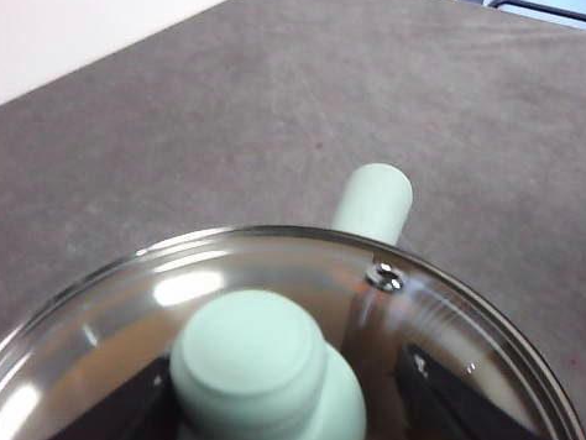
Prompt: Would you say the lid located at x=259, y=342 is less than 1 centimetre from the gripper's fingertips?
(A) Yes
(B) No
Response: B

